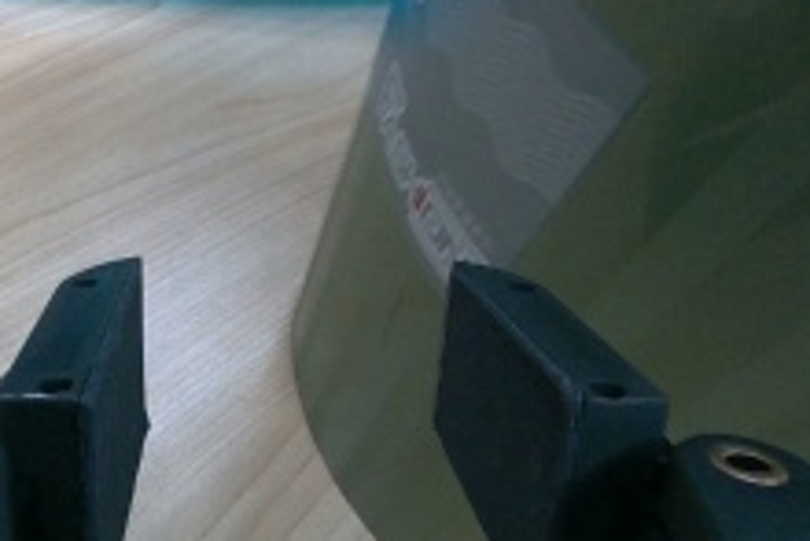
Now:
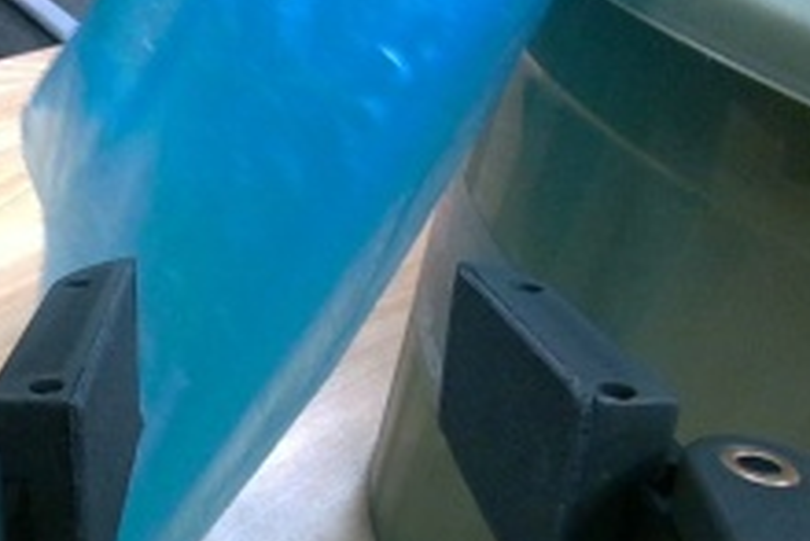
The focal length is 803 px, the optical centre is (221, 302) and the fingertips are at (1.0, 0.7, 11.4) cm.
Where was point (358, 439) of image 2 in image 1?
[286, 279]
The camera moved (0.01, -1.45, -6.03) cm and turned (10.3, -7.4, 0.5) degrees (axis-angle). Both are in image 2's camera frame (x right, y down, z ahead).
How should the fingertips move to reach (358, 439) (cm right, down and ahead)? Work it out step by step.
Match in image 1: (286, 279)
Lens distortion: small
Corrected for the turn = (286, 279) rotated by (-10.3, 7.4, -0.5) degrees = (394, 424)
Disparity in x = 394 - 358 = 36 px
Pixels from centre = 394 - 221 = 173 px
Depth = (focal length * move right - pixels from centre * move ahead) / disparity = (803 * 0.01 - 173 * (-6.03)) / 36 = (8.03 - (-1043.19)) / 36 = 1051.22 / 36 = 29.2 cm
Right of the camera = (x - centre x) * depth / focal length = (358 - 221) * 29.2 / 803 = 5.0 cm
Down from the camera = (y - centre y) * depth / focal length = (439 - 302) * 29.2 / 803 = 5.0 cm
From the fingertips = (right, down, depth) - fingertips = (5.0, 5.0, 29.2) - (1.0, 0.7, 11.4) = (4.0, 4.3, 17.8) cm
If I closed now, would that point be between the fingertips? no
